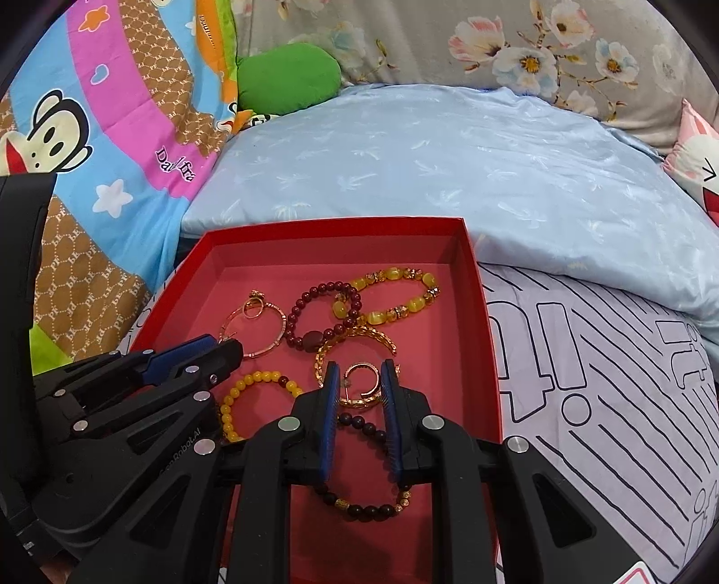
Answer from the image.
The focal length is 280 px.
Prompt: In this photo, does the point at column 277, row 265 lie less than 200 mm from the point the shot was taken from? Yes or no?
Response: no

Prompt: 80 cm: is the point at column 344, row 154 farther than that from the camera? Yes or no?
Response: no

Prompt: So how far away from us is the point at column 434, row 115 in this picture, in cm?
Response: 46.4 cm

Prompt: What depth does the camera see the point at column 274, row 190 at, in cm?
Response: 29.0 cm

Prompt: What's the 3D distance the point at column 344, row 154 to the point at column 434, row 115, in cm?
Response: 27.9 cm

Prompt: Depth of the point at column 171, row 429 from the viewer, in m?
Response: 0.065 m

